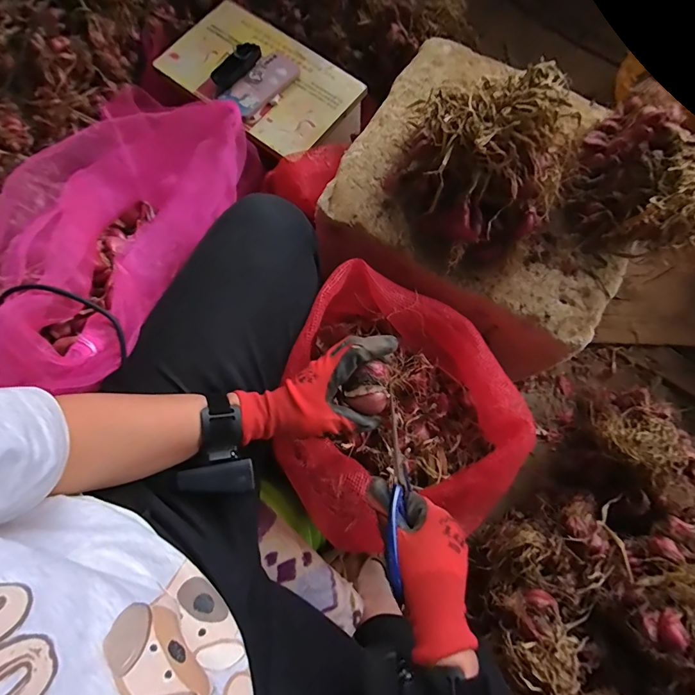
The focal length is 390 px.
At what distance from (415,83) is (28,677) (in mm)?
783

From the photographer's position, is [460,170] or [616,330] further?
[616,330]

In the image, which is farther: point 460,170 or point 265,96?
point 265,96

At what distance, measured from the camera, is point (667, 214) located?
44.4 centimetres

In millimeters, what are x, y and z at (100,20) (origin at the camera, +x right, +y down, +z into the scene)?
(-496, -657, 782)

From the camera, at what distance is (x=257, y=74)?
2.539 feet

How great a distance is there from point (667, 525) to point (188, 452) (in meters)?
0.809

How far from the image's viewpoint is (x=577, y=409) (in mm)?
802

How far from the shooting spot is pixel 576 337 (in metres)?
0.539

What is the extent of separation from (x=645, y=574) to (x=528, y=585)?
17.8cm

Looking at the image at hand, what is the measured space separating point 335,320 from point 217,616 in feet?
1.297

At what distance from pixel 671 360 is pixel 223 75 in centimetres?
109.4

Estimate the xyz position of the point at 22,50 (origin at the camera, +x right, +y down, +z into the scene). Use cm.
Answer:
(-62.8, -57.4, 75.3)

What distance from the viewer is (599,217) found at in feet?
1.737

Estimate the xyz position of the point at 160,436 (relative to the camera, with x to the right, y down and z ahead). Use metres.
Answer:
(-0.161, 0.077, 0.336)

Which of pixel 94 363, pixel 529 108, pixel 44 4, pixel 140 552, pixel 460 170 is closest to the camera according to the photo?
pixel 140 552

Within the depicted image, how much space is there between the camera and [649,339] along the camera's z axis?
32.61 inches

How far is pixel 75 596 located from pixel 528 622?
655mm

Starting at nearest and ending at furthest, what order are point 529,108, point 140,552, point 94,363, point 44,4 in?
point 140,552 → point 94,363 → point 529,108 → point 44,4

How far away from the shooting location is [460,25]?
0.988m

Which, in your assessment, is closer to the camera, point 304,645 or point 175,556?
point 175,556

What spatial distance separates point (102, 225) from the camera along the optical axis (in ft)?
1.616

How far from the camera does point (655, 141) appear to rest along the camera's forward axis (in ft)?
1.567
